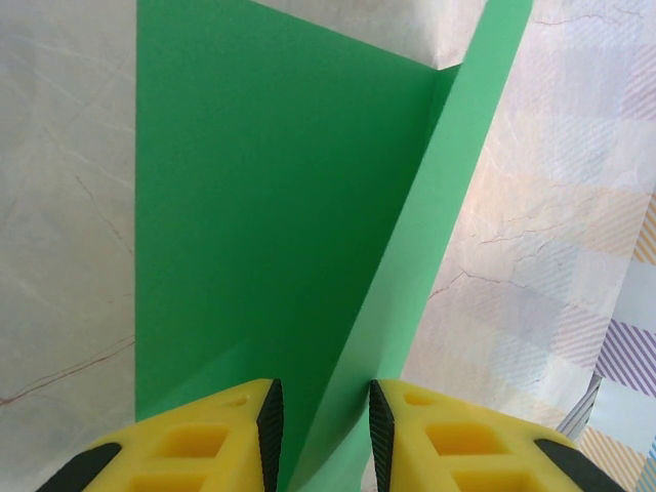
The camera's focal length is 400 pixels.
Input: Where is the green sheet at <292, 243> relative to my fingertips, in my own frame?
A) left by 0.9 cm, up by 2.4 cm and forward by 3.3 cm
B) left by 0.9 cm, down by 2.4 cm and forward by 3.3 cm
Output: A)
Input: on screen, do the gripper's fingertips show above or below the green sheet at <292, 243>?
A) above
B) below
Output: B)
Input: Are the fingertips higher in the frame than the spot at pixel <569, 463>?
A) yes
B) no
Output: A)
